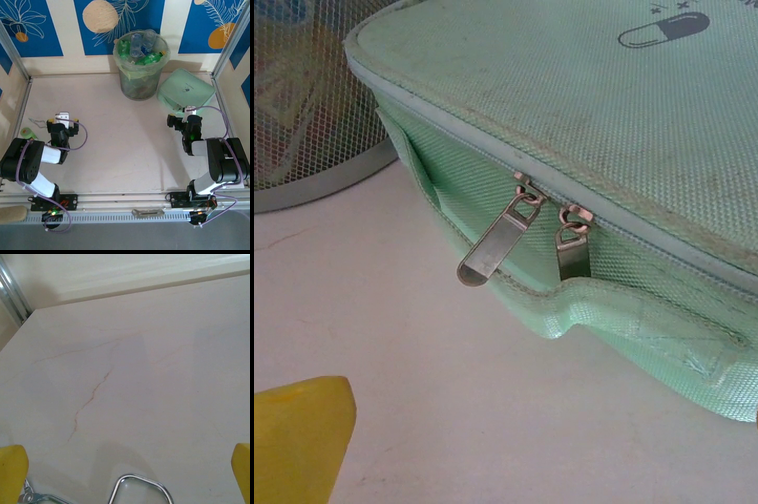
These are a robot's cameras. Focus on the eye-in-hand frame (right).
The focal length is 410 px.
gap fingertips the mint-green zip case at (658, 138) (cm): 8
